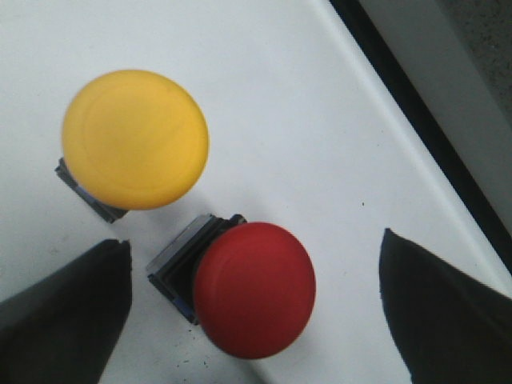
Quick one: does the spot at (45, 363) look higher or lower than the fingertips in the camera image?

lower

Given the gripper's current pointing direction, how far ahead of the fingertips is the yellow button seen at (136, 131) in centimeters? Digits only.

0.6

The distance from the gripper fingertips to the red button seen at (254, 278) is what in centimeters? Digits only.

0.4

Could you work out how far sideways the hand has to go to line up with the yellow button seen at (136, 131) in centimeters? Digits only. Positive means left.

+3.1

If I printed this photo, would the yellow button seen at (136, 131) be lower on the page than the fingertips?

no

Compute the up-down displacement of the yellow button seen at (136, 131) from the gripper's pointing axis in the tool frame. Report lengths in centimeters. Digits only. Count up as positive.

+4.6

